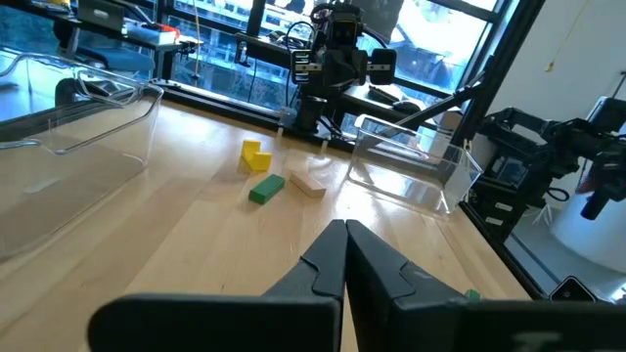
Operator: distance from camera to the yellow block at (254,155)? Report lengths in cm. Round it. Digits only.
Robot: 54
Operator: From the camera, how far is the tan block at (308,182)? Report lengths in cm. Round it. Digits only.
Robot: 53
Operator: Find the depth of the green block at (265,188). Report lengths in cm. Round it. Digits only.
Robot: 47
